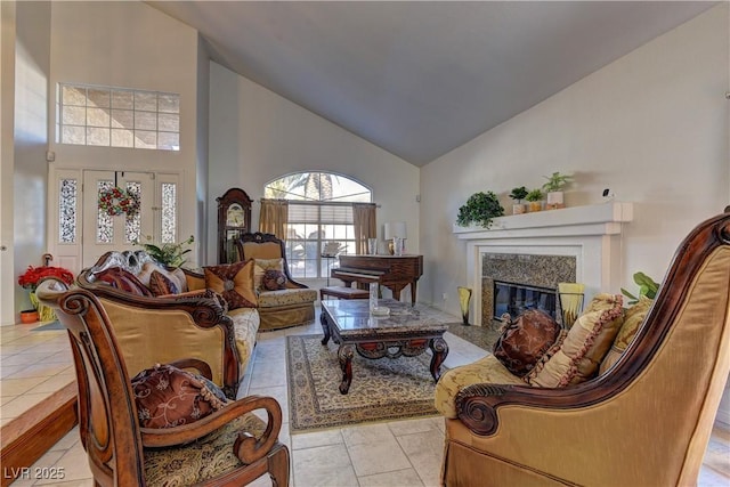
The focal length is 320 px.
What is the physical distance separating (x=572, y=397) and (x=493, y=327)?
3323 mm

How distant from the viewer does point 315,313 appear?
210 inches

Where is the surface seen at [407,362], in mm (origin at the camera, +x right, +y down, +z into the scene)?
(415, 1152, 3145)

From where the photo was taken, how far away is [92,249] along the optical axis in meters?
4.62

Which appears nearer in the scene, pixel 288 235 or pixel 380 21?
pixel 380 21

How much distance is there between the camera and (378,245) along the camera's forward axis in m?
6.47

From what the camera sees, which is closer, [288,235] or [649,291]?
[649,291]

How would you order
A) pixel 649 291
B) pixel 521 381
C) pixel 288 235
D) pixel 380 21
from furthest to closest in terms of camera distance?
pixel 288 235 → pixel 380 21 → pixel 649 291 → pixel 521 381

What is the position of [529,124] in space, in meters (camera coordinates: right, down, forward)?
(1.89, -1.36, 3.71)

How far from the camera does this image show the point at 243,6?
3877mm

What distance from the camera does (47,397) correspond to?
2.12 meters

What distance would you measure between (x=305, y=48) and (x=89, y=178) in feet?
11.6

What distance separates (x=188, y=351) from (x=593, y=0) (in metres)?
3.65

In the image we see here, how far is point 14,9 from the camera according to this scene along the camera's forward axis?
391 centimetres

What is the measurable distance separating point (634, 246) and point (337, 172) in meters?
4.90

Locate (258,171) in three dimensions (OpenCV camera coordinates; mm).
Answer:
(-1968, -1326, 5977)

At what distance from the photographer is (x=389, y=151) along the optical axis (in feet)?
21.4

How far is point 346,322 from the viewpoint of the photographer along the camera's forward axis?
274 cm

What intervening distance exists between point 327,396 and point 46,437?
1.64m

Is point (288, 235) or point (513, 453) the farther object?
point (288, 235)

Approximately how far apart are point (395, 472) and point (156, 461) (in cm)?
115

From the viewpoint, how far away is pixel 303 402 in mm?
2375

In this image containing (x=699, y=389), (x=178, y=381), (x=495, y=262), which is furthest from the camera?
(x=495, y=262)
